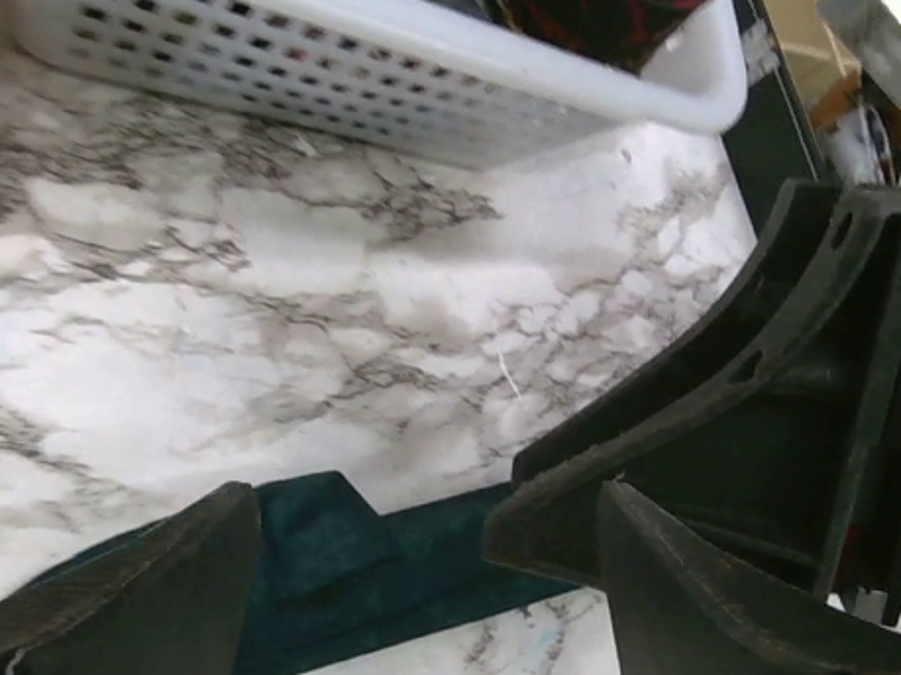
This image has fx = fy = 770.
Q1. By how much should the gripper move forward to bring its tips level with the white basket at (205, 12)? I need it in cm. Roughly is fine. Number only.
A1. 13

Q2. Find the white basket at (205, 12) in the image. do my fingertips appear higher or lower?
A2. lower

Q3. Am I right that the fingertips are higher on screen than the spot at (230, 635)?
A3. yes

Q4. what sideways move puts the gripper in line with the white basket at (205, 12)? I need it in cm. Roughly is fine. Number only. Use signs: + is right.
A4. -6

